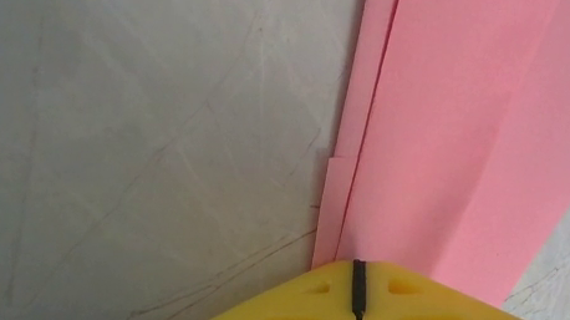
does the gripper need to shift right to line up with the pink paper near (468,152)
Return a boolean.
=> true
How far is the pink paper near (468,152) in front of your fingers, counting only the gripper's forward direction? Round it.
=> 3 centimeters more.
